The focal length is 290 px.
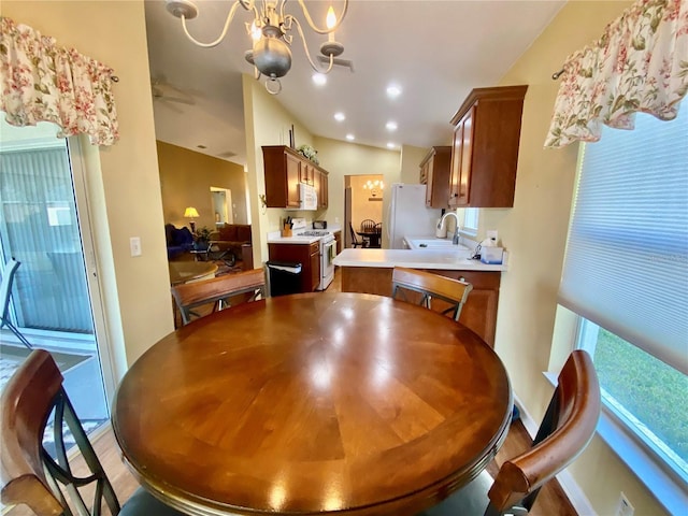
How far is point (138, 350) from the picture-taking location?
202 cm

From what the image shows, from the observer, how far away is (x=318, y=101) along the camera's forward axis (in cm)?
404

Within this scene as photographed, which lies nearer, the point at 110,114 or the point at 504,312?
the point at 110,114

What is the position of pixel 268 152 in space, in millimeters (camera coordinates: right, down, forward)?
(-1039, -1452, 3943)

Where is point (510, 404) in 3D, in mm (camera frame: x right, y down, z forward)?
(461, 407, 798)

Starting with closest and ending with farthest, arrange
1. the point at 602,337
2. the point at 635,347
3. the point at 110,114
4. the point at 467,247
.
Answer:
the point at 635,347, the point at 602,337, the point at 110,114, the point at 467,247

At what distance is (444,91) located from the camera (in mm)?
2904

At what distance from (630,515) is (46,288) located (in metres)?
3.17

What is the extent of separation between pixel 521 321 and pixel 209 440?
2048 millimetres

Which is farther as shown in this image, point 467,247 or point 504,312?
point 467,247

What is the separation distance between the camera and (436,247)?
3.57 m

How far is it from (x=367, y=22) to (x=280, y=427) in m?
2.48

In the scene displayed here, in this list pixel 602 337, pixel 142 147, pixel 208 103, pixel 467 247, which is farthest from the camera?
pixel 208 103

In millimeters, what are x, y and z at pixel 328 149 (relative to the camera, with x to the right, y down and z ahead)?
(-363, -2518, 6703)

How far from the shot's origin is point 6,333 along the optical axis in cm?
182

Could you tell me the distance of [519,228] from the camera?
2.08 m

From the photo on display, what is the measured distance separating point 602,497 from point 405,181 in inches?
217

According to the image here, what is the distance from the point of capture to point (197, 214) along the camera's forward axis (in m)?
7.57

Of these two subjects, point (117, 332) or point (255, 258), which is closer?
point (117, 332)

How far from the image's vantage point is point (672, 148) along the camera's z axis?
990 mm

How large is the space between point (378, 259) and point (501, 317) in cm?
110

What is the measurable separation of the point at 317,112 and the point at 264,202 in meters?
1.80

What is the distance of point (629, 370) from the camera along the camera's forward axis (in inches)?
48.4
